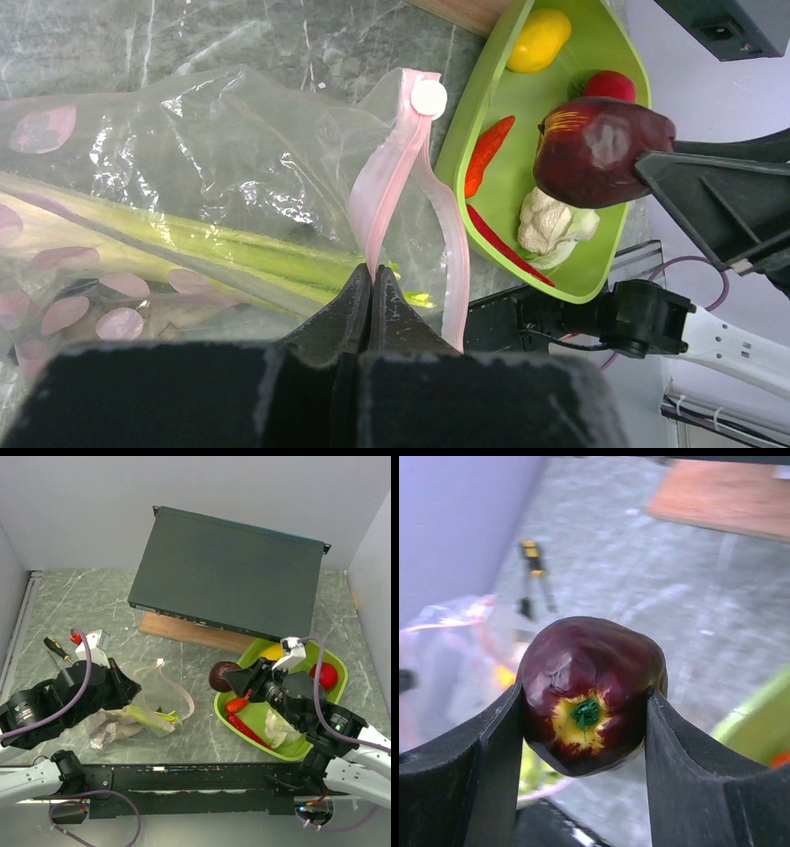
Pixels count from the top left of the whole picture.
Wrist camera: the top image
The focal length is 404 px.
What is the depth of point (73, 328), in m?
0.272
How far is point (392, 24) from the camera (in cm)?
43.7
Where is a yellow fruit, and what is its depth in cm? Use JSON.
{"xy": [538, 39], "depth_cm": 46.7}
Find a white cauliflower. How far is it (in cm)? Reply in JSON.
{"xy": [550, 224], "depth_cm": 45.6}
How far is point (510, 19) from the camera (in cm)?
42.6
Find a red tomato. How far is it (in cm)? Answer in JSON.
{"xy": [610, 85], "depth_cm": 53.2}
